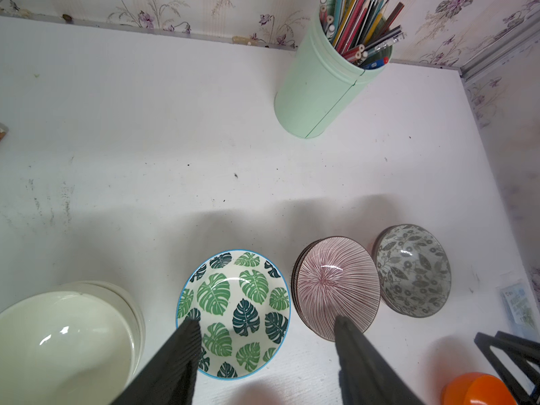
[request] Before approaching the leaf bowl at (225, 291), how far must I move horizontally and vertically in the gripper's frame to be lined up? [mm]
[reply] It's 53 mm to the left and 136 mm down in the gripper's frame.
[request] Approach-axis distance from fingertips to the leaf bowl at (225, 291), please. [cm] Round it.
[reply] Roughly 14 cm.
